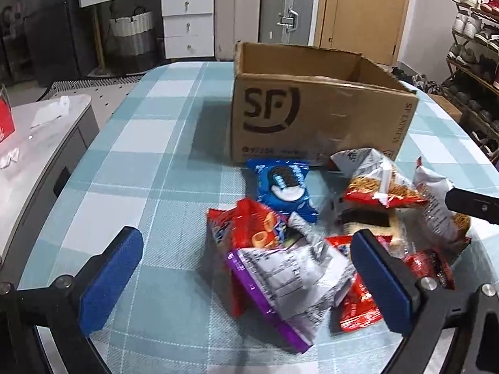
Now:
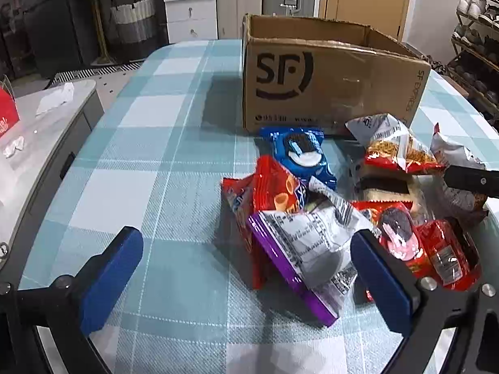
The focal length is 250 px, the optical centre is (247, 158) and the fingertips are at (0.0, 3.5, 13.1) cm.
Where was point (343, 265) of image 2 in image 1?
[316, 299]
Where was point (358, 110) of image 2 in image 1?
[343, 143]
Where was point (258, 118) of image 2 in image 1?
[245, 149]
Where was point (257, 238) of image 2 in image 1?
[235, 271]
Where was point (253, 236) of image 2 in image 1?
[233, 269]
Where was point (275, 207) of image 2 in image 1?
[253, 244]
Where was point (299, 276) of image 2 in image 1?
[274, 309]
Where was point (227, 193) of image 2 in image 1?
[212, 224]
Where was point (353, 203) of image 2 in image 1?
[332, 237]
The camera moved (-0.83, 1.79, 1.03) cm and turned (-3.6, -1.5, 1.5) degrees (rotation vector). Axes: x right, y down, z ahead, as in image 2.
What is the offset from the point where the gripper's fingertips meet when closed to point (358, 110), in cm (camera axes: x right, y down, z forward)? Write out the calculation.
Same point in image 1: (343, 143)
Lens distortion: too large to triangulate
Estimated depth: about 27.7 cm
Right of the camera: about 13.3 cm
Down from the camera: about -5.9 cm
From the fingertips = (right, down, depth) - fingertips = (13.3, -5.9, 27.7) - (0.0, 3.5, 13.1) = (13.3, -9.4, 14.6) cm
Between the fingers? no
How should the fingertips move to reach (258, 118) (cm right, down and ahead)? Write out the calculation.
Same point in image 1: (245, 149)
Lens distortion: too large to triangulate
Estimated depth: about 29.1 cm
Right of the camera: about 1.2 cm
Down from the camera: about -4.8 cm
From the fingertips = (right, down, depth) - fingertips = (1.2, -4.8, 29.1) - (0.0, 3.5, 13.1) = (1.2, -8.3, 16.0) cm
Between the fingers? no
